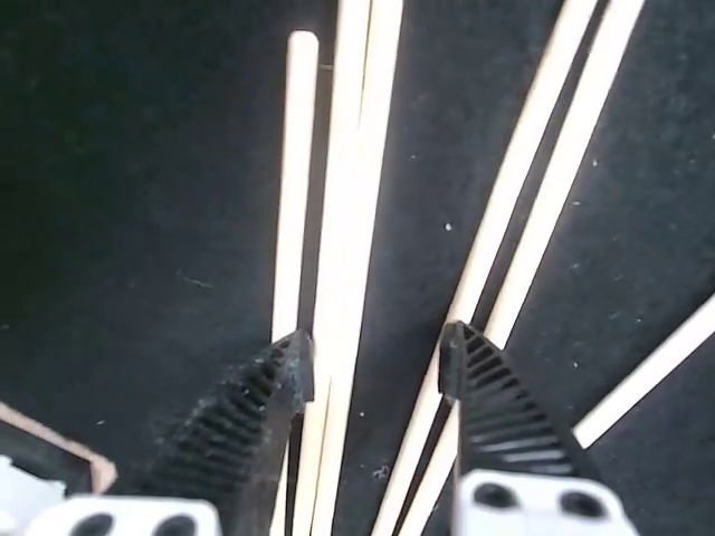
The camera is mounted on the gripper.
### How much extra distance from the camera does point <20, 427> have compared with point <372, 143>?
3.5 centimeters

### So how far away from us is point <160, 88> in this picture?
9.8 centimeters

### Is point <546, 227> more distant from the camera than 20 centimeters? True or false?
false

